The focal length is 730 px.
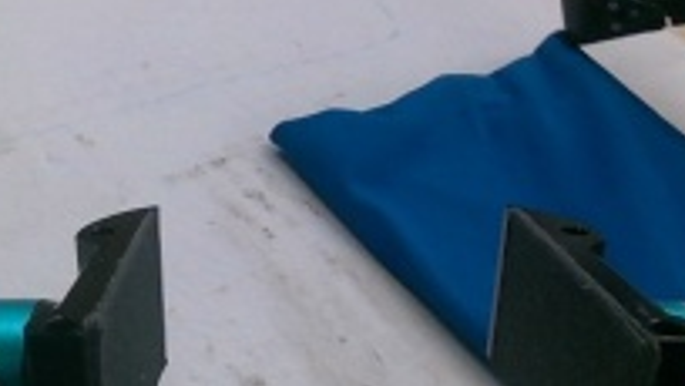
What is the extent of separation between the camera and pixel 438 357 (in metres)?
0.21

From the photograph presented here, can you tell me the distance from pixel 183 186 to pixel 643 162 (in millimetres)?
199

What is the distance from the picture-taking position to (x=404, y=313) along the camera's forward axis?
0.727 ft

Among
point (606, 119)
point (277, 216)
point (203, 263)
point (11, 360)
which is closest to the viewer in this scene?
point (11, 360)

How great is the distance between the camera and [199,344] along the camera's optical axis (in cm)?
18.9

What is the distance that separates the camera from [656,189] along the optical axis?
315mm

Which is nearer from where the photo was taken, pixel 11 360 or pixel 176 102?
pixel 11 360

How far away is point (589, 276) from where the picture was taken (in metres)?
0.09

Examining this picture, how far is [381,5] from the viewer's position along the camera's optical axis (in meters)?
0.39

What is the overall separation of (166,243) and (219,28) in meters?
0.14

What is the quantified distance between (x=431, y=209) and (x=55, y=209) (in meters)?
0.12

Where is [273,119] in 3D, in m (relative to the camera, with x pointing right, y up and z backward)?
(-0.027, 0.028, -0.281)

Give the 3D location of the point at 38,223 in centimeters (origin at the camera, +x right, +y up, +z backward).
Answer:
(-8.8, -0.9, -20.4)

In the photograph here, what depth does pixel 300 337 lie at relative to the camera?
0.20 metres

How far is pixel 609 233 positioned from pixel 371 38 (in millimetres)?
145

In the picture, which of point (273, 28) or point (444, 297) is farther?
point (273, 28)

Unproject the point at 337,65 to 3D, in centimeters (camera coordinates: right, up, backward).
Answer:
(-0.3, 5.6, -32.9)

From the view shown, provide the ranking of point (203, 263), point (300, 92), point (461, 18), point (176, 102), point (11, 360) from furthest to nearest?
point (461, 18) > point (300, 92) > point (176, 102) > point (203, 263) > point (11, 360)

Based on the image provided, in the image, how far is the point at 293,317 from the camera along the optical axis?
0.678ft

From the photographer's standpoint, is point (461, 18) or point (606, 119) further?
point (461, 18)

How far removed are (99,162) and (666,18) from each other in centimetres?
23.4

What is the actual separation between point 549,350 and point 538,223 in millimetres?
18

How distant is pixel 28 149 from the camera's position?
0.743 ft
